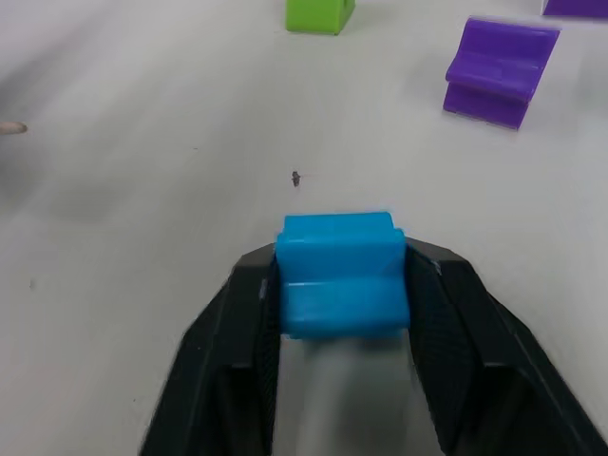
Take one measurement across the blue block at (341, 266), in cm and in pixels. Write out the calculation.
Physical size ≈ 2.9 cm
Edge pixels: (339, 214), (344, 336)
Apparent size = √((344 - 339)² + (336 - 214)²) = 122 px
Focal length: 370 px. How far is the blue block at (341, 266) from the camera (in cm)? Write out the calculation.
Depth = focal length · physical size / apparent size = 370 · 2.9 / 122 = 8.8 cm
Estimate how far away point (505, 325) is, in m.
0.063
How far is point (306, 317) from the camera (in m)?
0.085
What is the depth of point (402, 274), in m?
0.087
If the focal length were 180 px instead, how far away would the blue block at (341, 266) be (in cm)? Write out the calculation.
Depth = focal length · physical size / apparent size = 180 · 2.9 / 122 = 4.3 cm
